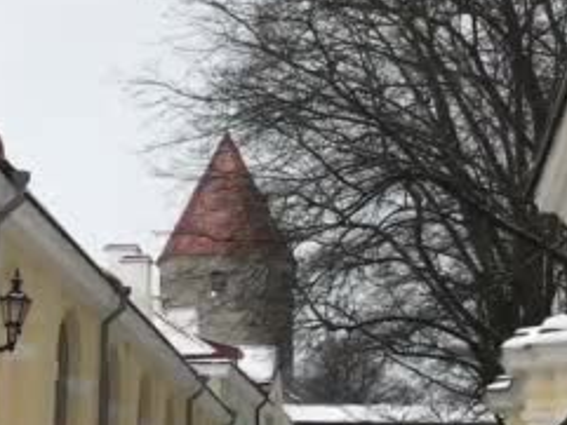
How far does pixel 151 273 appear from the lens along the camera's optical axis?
3882 centimetres

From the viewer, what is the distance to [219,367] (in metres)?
34.8

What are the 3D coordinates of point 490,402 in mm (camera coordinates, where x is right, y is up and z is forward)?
(2124, -1969, 14587)

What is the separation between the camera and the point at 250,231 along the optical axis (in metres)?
19.0

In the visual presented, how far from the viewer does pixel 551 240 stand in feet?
57.3

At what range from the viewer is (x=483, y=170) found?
18.9 m

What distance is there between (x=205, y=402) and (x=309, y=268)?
41.5 feet

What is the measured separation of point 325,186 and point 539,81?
3202 millimetres

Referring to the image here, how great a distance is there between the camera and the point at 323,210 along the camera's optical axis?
737 inches

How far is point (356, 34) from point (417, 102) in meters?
1.29

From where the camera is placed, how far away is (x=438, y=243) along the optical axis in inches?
790

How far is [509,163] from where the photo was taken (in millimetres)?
19045

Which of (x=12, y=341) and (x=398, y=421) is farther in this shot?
(x=398, y=421)

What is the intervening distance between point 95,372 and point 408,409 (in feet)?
35.5

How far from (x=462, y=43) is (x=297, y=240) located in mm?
3472

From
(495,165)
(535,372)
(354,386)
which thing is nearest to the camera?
(535,372)

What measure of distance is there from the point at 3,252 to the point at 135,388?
8.16 metres

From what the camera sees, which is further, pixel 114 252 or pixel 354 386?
pixel 114 252

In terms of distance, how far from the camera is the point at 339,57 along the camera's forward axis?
1880cm

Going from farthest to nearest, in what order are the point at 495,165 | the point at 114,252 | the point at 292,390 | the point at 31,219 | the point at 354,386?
1. the point at 292,390
2. the point at 114,252
3. the point at 354,386
4. the point at 495,165
5. the point at 31,219

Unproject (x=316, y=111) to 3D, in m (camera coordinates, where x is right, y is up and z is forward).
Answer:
(0.43, 1.34, 18.67)

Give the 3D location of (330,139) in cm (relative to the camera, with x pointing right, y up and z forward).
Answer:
(62, 97, 1872)

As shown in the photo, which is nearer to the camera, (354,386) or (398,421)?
(354,386)
